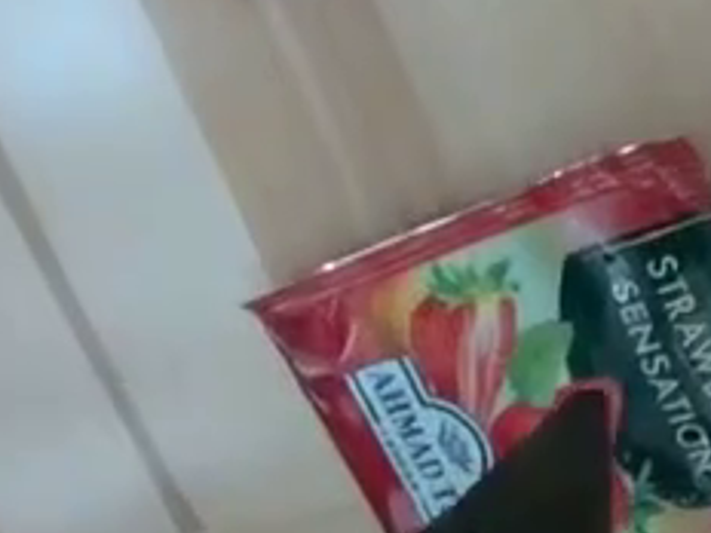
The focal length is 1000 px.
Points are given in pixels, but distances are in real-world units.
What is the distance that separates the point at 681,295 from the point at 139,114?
8.8 cm

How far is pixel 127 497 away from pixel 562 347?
97 mm

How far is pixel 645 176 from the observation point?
127mm

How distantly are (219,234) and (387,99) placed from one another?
40 mm

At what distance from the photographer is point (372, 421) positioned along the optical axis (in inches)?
6.38

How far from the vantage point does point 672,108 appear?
0.123 meters

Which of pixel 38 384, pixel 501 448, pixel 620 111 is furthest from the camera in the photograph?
pixel 38 384

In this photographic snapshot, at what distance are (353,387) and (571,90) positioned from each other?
0.199 feet

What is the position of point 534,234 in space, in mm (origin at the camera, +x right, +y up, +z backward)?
(25, 4, -137)

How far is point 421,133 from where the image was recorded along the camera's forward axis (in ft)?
0.465

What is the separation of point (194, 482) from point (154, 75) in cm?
7.4

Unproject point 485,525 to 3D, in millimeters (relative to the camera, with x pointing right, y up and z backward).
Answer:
(10, -19, -73)

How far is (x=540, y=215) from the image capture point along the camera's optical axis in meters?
0.136

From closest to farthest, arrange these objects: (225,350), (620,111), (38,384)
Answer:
(620,111), (225,350), (38,384)

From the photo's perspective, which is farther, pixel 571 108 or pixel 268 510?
pixel 268 510

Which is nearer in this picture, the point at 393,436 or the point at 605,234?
the point at 605,234

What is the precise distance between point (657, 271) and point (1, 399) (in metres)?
0.131

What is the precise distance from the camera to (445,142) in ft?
0.460

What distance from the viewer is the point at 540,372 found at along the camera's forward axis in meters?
0.144

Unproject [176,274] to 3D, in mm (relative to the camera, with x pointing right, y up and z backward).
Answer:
(-28, -1, -174)

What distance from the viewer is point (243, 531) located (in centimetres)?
19.0

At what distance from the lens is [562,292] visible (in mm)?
138

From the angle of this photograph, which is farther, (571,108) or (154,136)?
(154,136)
